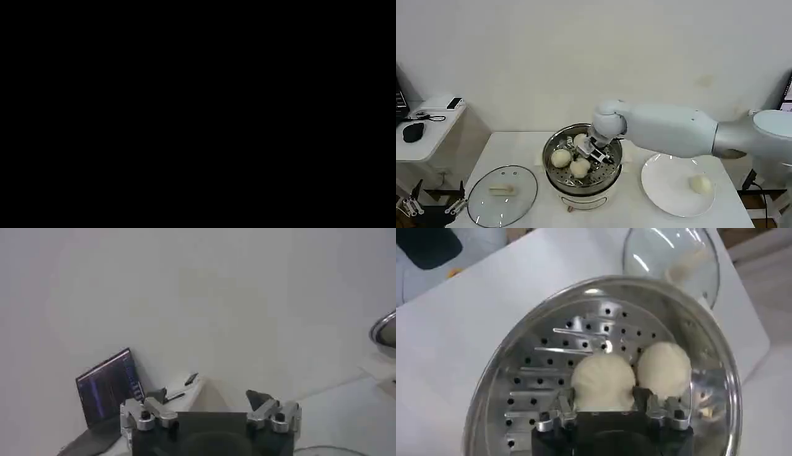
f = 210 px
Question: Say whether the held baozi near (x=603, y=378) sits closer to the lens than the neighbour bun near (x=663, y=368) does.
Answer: yes

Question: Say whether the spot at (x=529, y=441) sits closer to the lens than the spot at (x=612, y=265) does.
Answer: yes

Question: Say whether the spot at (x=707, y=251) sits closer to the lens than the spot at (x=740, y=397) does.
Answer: no

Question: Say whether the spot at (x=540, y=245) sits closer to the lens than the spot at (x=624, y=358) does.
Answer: no

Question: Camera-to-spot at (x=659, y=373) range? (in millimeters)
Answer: Depth: 253 mm.

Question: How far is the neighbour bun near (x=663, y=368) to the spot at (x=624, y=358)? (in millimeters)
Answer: roughly 52 mm

